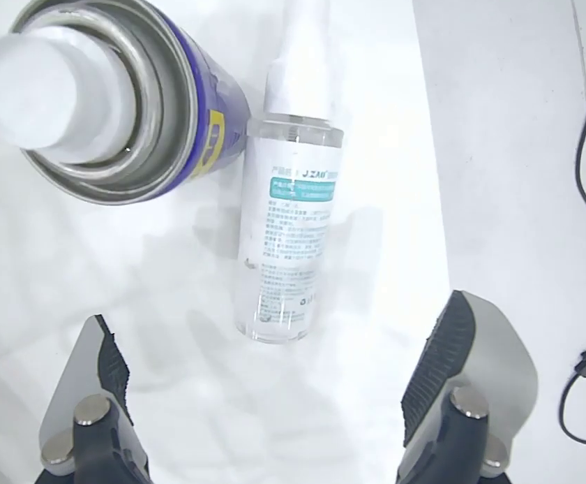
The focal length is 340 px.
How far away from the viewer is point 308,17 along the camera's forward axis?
0.14 meters

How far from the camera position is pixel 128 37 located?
0.07m

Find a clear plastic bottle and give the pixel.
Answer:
[289,227]

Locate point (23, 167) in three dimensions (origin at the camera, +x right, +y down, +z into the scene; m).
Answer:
(-0.138, -0.038, 0.170)

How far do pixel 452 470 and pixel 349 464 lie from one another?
20.0 centimetres

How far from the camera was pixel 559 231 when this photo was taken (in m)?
0.73

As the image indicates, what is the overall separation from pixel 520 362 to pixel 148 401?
221 millimetres

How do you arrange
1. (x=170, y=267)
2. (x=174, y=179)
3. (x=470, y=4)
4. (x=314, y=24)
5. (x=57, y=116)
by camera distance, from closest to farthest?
(x=57, y=116)
(x=174, y=179)
(x=314, y=24)
(x=170, y=267)
(x=470, y=4)

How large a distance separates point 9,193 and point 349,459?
265 millimetres

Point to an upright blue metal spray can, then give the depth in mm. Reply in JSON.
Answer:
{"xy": [137, 112], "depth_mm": 69}

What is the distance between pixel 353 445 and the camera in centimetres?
21.9

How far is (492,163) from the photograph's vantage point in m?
0.70

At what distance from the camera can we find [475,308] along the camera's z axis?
0.09 m

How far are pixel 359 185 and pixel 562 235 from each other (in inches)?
31.49

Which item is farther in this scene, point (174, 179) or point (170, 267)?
point (170, 267)

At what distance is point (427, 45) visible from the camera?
2.110 feet

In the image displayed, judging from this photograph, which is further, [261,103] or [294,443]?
[294,443]

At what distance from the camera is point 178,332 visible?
0.20 metres

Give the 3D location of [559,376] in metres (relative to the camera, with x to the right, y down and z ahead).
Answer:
(0.699, 0.352, 0.833)
